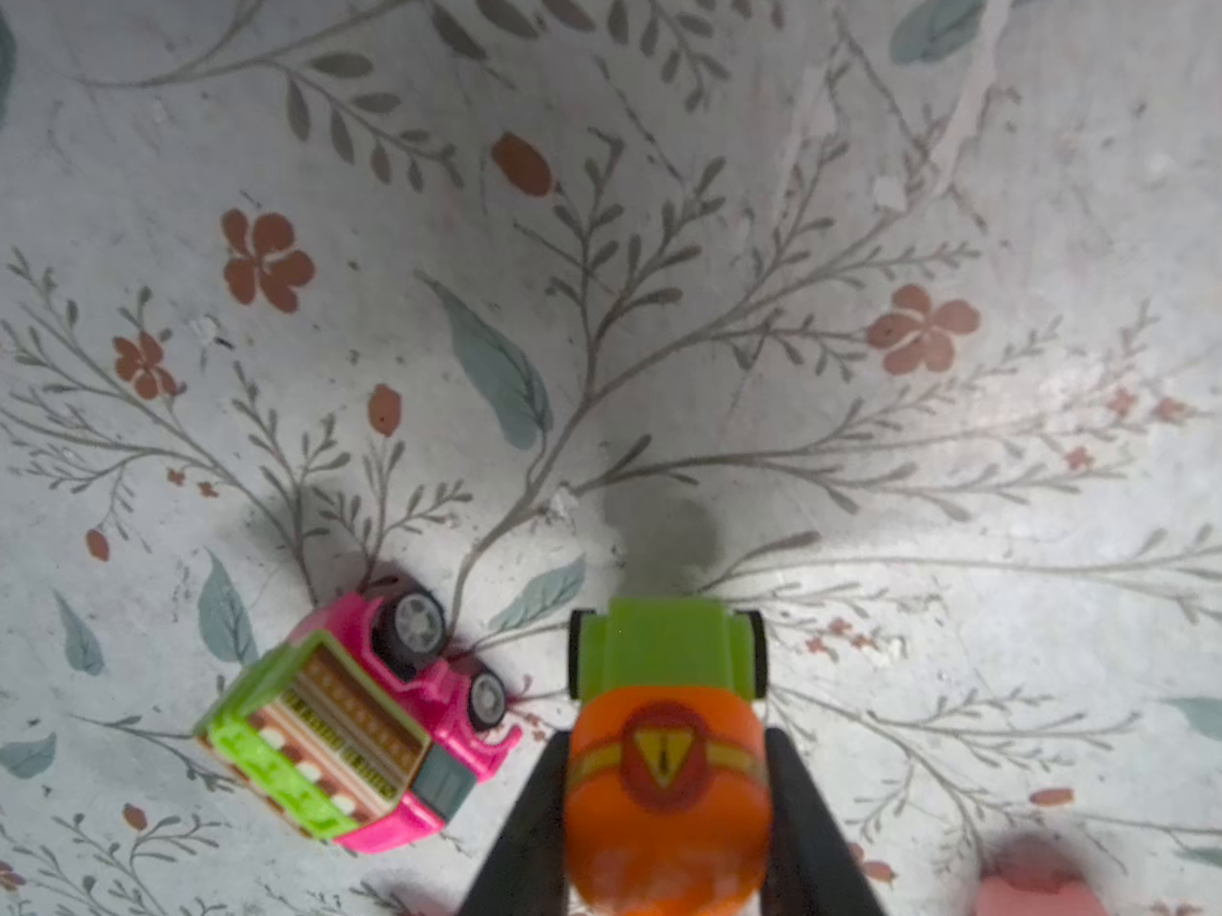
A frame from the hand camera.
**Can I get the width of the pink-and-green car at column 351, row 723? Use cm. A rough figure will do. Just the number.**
4

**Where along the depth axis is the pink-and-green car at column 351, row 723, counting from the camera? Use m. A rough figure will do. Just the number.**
0.11

